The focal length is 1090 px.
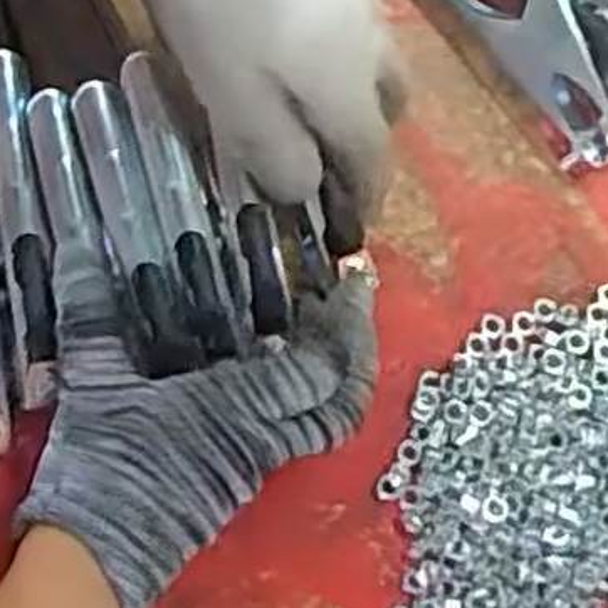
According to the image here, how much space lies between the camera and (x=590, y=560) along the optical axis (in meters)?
0.46

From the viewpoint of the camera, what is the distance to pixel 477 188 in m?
0.48

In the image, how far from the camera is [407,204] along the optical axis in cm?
47.6

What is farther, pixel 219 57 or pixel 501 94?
pixel 501 94

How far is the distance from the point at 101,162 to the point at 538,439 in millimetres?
208

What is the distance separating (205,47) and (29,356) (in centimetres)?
14.0

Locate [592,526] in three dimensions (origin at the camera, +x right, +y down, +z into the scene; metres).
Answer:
(0.115, 0.088, 0.458)

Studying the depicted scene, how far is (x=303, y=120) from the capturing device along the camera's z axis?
0.40m

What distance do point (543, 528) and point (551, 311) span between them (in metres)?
0.09

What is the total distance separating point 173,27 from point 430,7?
0.508ft

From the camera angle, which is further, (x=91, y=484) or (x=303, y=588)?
(x=303, y=588)

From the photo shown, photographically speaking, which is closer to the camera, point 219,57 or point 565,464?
point 219,57

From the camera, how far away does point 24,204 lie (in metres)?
0.42

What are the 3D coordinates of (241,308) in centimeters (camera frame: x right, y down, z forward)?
(-2.5, 0.1, 42.6)

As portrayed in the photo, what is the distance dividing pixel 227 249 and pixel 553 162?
0.499 ft

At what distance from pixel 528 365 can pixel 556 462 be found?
0.133ft

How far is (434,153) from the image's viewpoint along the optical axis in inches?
18.86

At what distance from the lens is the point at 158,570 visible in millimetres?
386

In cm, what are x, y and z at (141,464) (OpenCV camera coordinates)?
(-5.5, 5.4, 37.4)

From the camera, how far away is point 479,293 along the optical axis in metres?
0.47

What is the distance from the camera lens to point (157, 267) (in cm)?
41.9
